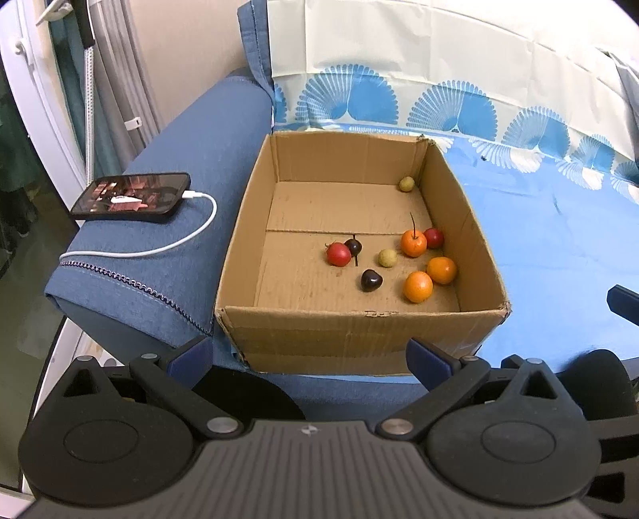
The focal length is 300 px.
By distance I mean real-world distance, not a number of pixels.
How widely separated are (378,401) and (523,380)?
0.281 m

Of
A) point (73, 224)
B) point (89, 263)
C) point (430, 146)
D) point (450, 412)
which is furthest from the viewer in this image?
point (73, 224)

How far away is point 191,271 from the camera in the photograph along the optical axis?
29.7cm

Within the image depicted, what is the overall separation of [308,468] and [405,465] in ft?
0.062

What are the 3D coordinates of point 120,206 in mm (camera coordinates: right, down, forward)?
(-219, -69, 283)

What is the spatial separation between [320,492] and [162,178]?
360 mm

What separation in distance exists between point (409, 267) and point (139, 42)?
1.080 m

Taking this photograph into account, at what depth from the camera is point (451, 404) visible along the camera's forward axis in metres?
0.066

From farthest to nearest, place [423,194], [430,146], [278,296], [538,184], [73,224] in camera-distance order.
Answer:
[73,224] → [538,184] → [423,194] → [430,146] → [278,296]

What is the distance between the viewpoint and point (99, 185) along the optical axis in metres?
0.310

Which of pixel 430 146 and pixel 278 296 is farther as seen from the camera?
pixel 430 146

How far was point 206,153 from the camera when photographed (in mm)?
396

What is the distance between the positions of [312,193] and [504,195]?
42.1 cm

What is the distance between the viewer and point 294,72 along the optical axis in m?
0.605

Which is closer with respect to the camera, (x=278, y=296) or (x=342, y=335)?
(x=342, y=335)

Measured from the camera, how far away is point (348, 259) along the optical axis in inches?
15.68

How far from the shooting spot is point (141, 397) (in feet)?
0.270

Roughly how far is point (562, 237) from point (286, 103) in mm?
712

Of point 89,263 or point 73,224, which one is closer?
point 89,263

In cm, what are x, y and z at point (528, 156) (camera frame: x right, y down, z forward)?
(61.9, -31.6, 63.3)

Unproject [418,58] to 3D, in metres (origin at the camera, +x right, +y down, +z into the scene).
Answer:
(0.263, -0.514, 0.565)

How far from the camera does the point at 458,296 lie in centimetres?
35.6

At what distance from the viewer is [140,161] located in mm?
371
